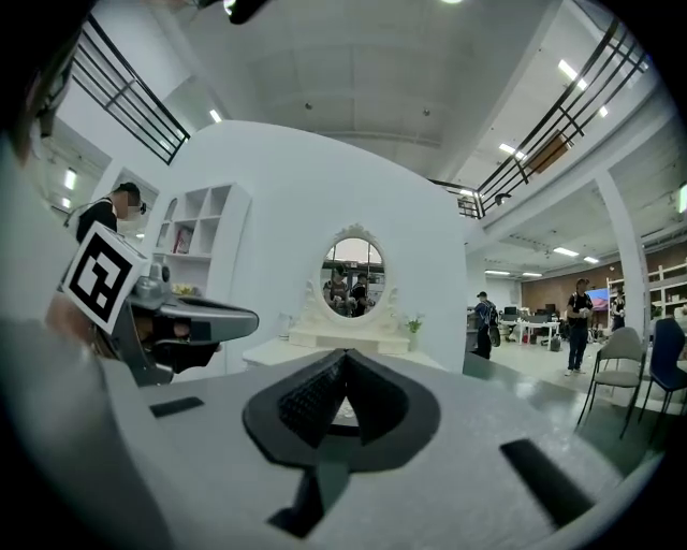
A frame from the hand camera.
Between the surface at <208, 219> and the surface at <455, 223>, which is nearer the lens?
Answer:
surface at <208, 219>
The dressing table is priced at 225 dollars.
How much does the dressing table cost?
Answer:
225 dollars
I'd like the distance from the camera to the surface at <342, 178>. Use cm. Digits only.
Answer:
128.8
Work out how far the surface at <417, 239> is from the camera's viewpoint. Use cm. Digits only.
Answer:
116.4
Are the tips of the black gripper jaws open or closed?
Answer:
The gripper looks closed, with its jaw tips meeting.
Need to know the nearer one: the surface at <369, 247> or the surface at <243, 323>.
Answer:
surface at <243, 323>
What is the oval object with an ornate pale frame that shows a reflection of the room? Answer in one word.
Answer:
Mirror
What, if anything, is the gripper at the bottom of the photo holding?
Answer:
The gripper doesn't appear to be holding anything.
